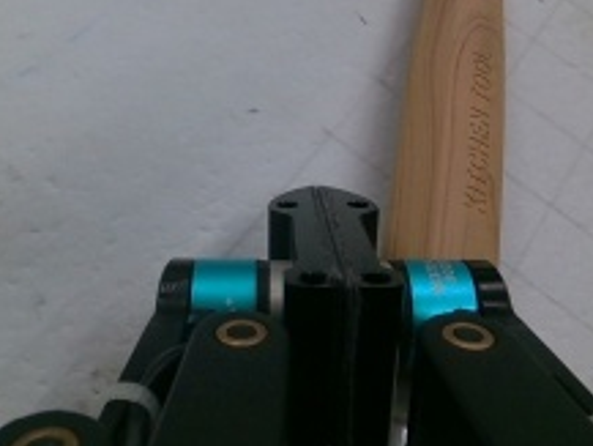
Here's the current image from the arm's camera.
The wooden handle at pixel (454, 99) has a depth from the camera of 11 cm.
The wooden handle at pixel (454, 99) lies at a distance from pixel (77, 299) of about 8 cm.
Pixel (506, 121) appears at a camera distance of 14 cm.
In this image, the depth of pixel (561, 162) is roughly 14 cm.
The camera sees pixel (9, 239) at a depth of 11 cm.
